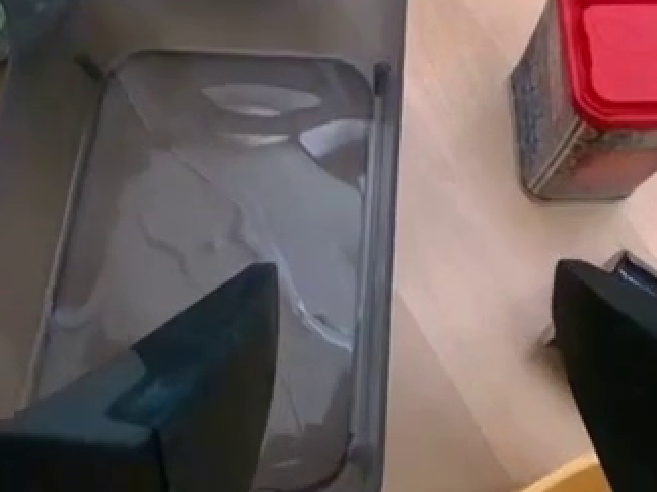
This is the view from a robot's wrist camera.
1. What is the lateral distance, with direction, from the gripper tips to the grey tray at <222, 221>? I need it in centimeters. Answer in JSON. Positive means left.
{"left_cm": 6.5}
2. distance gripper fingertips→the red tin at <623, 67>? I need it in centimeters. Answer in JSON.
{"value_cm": 12.6}
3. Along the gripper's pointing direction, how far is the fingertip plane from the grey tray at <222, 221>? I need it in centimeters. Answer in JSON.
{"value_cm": 15.0}
